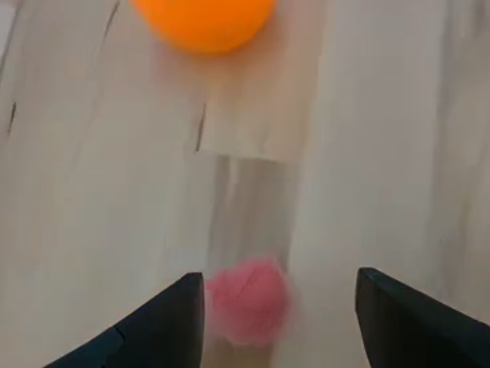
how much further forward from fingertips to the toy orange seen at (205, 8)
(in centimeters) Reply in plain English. Along the gripper's pointing direction, the toy orange seen at (205, 8) lies ahead of the fingertips by 4.9 centimeters.
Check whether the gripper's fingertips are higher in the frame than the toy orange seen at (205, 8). No.
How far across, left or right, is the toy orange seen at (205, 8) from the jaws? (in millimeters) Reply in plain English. Lining my fingers up with the toy orange seen at (205, 8) takes a sideways move of 20 millimeters left.
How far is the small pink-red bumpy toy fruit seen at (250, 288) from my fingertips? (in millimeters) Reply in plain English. The straight-line distance between the gripper tips and the small pink-red bumpy toy fruit seen at (250, 288) is 30 millimeters.
